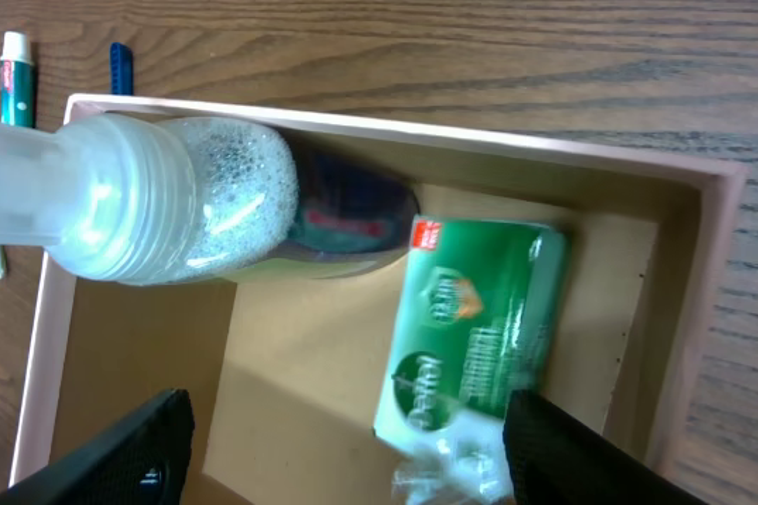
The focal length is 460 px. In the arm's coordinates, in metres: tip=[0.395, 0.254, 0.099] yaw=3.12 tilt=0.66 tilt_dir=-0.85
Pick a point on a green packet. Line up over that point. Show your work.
Green packet: pixel (469, 349)
Going straight down, the gripper lands at: (440, 356)
Error right in the picture ≈ 0.010 m
Error up in the picture ≈ 0.003 m
Picture right, in the arm's axes = (cos(yaw), sin(yaw)) = (cos(3.12), sin(3.12)) = (-1.000, 0.022)
Picture up, in the arm's axes = (-sin(yaw), cos(yaw)) = (-0.022, -1.000)
Move = error right · picture right + error up · picture up = 0.010 · (-1.000, 0.022) + 0.003 · (-0.022, -1.000) = (-0.010, -0.003) m
Goal = tip + move = (0.395, 0.254) + (-0.010, -0.003) = (0.385, 0.251) m
Distance to move = √((-0.010)² + (-0.003)²) = 0.010 m
Lined up to begin with (within 0.02 m)? 0.010 < 0.02, so yes
